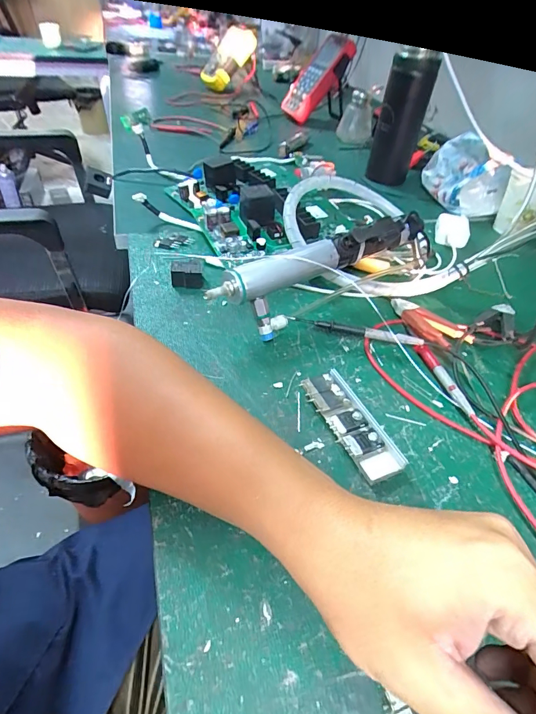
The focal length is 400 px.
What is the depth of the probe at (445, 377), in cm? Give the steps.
Endpoints: (419, 346), (473, 417)
Real size ≈ 7.8 cm
Size in pixels = √((473 − 419)² + (417 − 346)²) = 89 px
Depth = focal length × real size ÷ size in pixels = 400 × 7.8 ÷ 89 = 35.1 cm
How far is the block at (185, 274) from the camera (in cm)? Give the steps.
Endpoints: (170, 275), (203, 275)
Real size ≈ 3.5 cm
Size in pixels = 203 − 170 = 33 px
Depth = focal length × real size ÷ size in pixels = 400 × 3.5 ÷ 33 = 42.4 cm
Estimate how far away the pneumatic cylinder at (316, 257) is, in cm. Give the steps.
Endpoints: (207, 291), (423, 231)
Real size ≈ 21.7 cm
Size in pixels = √((423 − 207)² + (291 − 231)²) = 224 px
Depth = focal length × real size ÷ size in pixels = 400 × 21.7 ÷ 224 = 38.8 cm
